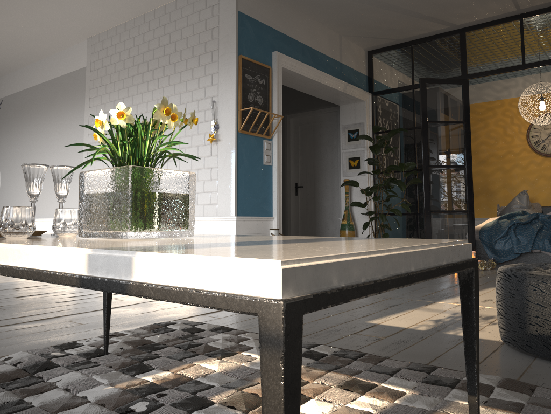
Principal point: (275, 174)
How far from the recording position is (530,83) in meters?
7.98

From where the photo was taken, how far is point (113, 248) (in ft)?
2.51

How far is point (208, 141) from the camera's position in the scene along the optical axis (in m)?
4.79

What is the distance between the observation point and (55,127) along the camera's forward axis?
6.81 metres

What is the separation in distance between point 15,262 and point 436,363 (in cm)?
156

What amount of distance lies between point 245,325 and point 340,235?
406 centimetres

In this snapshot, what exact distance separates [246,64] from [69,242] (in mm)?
3973

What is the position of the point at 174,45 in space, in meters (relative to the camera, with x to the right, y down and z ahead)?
(-1.12, -1.42, 5.24)

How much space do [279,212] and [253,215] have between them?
38cm

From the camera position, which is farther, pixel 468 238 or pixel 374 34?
pixel 374 34

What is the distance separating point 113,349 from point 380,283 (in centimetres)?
162

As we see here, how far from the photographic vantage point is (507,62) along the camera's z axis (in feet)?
18.8

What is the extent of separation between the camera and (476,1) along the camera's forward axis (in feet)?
17.6

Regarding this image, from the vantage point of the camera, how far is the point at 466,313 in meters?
1.06

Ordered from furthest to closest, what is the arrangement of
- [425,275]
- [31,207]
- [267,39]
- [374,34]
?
[374,34]
[267,39]
[31,207]
[425,275]

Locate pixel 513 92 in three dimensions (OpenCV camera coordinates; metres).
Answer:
(4.07, -1.40, 8.13)

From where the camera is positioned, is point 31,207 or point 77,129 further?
point 77,129

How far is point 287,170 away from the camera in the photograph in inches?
309

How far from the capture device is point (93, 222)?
3.88ft

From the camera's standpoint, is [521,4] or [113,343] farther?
[521,4]

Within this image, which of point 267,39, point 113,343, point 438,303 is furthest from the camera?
point 267,39

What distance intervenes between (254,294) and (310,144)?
721 cm

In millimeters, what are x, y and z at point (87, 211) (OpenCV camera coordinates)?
(-476, 93, 1205)
